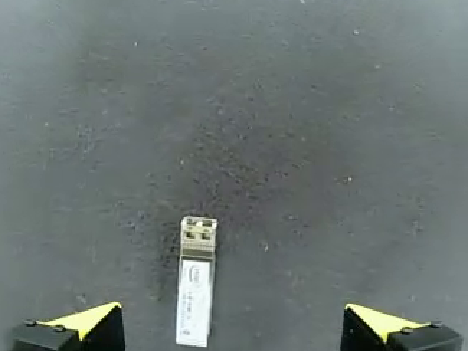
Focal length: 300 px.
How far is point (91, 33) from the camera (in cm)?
13.2
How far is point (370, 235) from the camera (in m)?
0.126
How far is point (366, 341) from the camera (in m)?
0.085
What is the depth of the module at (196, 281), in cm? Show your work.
Physical size ≈ 1.5 cm
Edge pixels: (178, 280), (214, 282)
Apparent size = √((214 − 178)² + (282 − 280)²) = 36 px
Distance = focal length × physical size / apparent size = 300 × 1.5 / 36 = 12.5 cm
